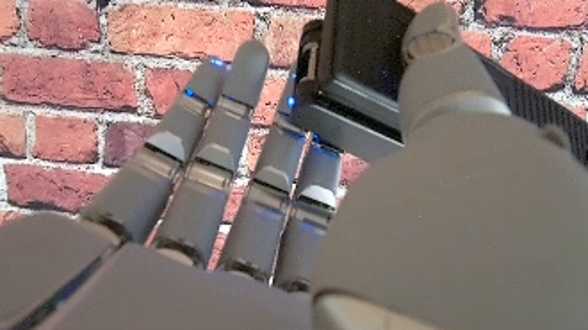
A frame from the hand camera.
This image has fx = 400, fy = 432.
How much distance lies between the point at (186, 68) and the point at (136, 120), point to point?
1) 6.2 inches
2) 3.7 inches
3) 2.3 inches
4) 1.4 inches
2) 3.7 inches
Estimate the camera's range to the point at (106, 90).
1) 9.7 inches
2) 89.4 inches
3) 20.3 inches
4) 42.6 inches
3) 20.3 inches
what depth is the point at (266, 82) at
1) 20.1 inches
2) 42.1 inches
1) 20.1 inches
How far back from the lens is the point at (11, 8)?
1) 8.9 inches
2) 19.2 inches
2) 19.2 inches
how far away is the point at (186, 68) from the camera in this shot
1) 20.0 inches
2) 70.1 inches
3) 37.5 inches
1) 20.0 inches
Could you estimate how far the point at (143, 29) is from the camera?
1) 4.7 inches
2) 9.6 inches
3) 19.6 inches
3) 19.6 inches
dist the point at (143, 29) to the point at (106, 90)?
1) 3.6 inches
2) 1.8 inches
1) 3.6 inches
